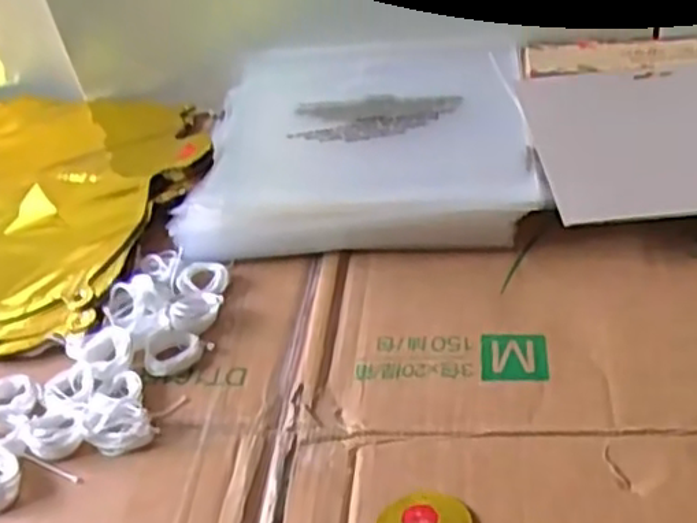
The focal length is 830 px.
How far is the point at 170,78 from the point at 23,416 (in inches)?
13.84

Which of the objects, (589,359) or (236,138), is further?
(236,138)

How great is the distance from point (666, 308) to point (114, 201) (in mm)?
366

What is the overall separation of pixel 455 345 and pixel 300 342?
8.6 centimetres

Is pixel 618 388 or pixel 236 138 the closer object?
pixel 618 388

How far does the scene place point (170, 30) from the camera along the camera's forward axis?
0.672 metres

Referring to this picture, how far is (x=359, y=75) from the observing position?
63.8cm

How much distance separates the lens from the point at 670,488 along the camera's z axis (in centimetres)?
35.1

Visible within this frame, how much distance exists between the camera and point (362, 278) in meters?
0.493

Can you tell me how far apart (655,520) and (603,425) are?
0.052 m

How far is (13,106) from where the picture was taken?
29.72 inches

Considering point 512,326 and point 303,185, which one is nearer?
point 512,326

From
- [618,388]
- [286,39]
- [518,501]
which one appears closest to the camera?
[518,501]

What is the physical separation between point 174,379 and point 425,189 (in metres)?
0.187

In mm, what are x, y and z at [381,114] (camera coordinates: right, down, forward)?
(23, -104, 583)

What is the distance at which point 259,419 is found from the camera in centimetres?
41.9

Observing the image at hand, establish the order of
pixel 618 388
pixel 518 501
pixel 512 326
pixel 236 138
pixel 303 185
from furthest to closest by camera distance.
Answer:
pixel 236 138
pixel 303 185
pixel 512 326
pixel 618 388
pixel 518 501

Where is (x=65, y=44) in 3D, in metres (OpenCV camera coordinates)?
(-0.234, -0.179, 0.695)

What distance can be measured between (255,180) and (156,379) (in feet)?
0.478

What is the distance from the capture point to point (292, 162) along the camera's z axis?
0.545 metres

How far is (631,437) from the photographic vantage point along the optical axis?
37.3cm

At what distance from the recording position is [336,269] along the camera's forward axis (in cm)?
50.3

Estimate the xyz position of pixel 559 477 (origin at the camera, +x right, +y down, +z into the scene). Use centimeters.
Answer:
(9.4, 9.6, 36.3)
